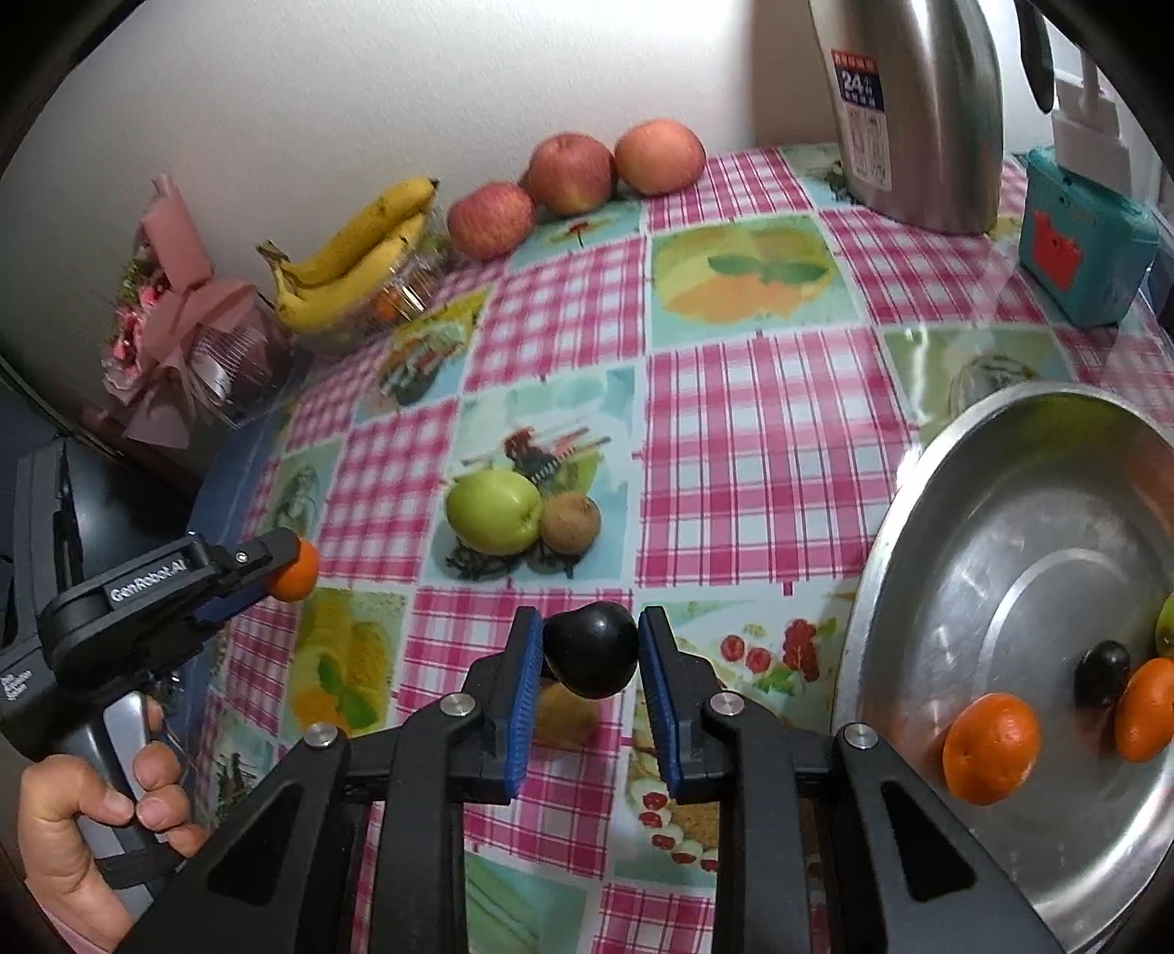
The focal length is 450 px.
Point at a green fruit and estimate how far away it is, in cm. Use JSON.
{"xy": [491, 508], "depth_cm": 18.8}
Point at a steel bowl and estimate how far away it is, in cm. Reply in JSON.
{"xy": [960, 568], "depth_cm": 12.4}
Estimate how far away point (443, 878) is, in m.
0.042
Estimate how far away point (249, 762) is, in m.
0.235
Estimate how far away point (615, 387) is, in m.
0.230
